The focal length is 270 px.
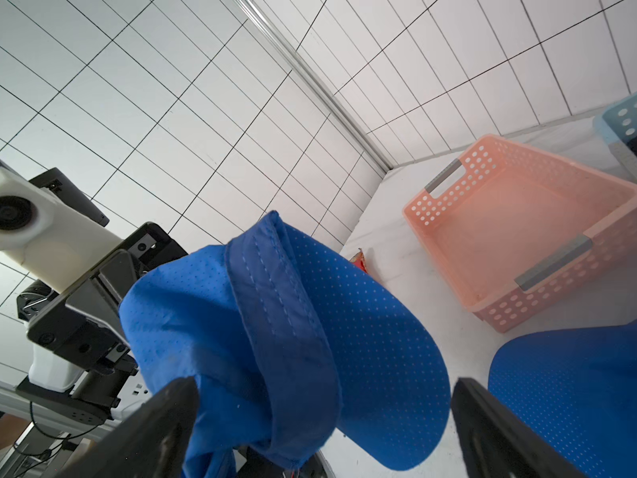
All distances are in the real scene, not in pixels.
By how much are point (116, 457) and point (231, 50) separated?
0.887 metres

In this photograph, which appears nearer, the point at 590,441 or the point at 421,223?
the point at 590,441

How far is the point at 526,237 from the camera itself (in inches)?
16.38

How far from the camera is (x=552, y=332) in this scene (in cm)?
31.8

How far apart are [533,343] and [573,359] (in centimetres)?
4.4

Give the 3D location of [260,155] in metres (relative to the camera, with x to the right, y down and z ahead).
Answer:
(-0.170, -0.227, 0.784)

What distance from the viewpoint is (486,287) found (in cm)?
42.1

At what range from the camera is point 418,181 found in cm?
74.8

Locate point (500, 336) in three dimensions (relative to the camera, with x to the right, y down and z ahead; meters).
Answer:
(0.254, 0.127, 0.368)

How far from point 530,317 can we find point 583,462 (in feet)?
0.504

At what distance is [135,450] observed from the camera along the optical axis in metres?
0.066

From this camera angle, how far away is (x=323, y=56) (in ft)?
2.505

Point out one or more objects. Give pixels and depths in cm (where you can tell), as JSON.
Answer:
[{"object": "hanging cap", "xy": [283, 311]}, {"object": "empty pink basket", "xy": [531, 215], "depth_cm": 42.9}]

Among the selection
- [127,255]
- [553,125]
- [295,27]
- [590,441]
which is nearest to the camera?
[127,255]

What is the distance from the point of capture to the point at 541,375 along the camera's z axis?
287mm

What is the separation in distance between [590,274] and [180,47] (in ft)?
3.027

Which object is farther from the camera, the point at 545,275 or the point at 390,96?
the point at 390,96

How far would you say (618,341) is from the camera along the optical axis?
0.258m
